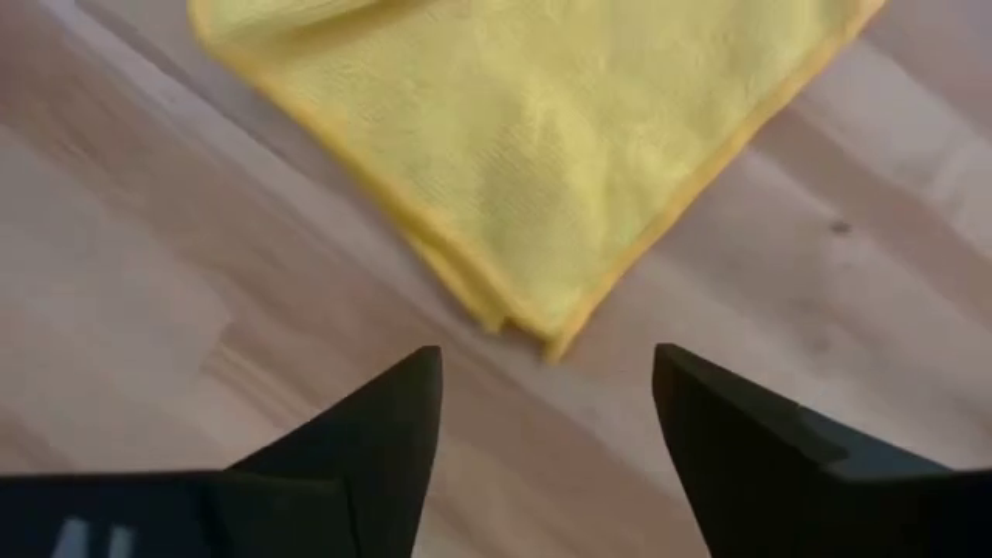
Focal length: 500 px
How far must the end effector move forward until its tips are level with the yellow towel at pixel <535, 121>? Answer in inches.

2.4 in

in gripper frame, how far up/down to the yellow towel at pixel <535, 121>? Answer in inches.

up: 1.9 in

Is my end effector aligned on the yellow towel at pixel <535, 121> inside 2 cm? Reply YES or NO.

NO

